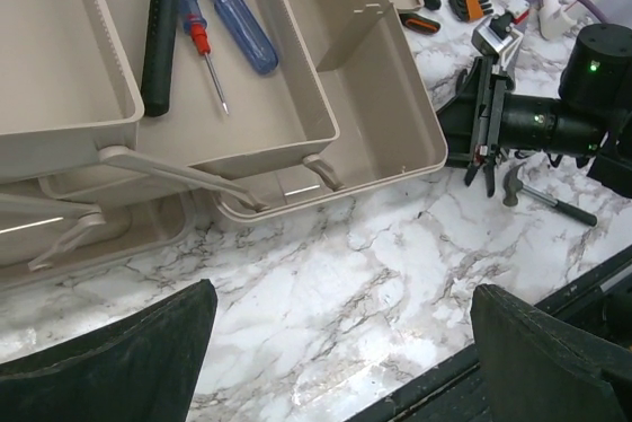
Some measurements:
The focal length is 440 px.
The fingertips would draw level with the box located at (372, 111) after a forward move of 32.6 cm.
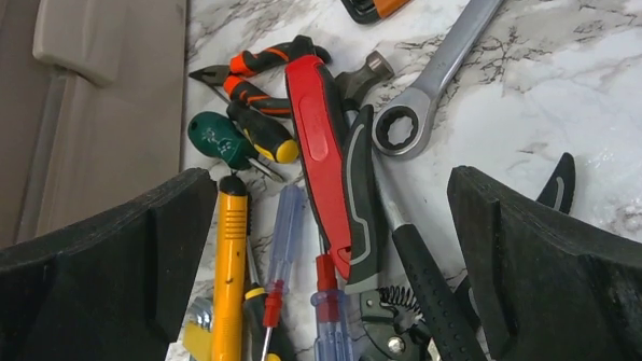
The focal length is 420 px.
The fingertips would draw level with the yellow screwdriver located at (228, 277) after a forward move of 1.8 cm.
